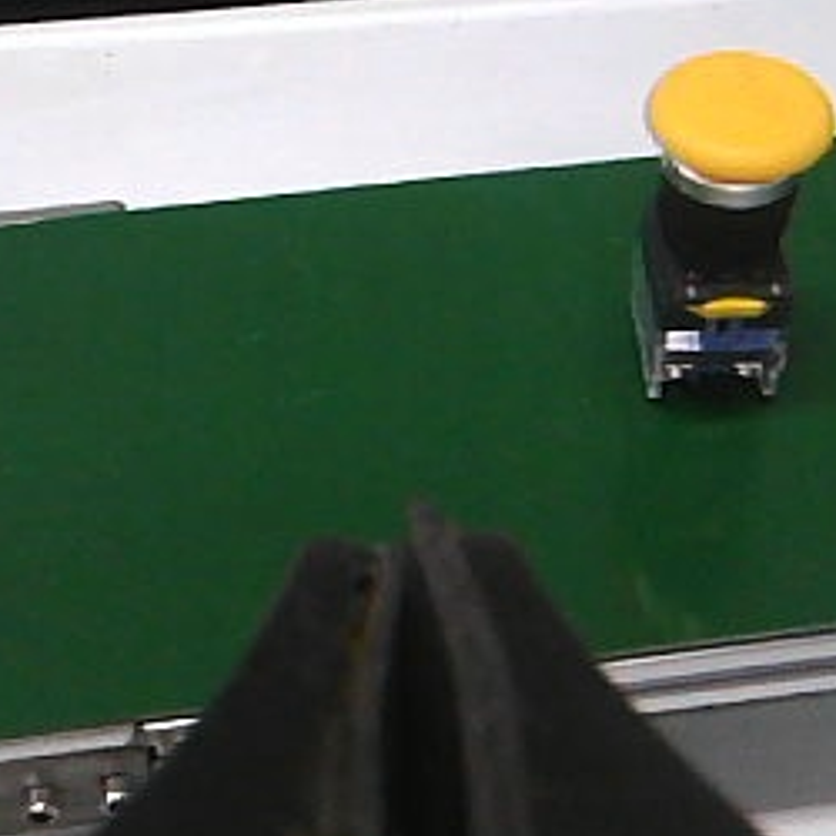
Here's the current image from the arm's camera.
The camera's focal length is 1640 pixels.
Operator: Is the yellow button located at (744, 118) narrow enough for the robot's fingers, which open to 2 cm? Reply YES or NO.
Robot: NO
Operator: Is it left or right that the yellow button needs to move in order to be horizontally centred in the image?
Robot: left
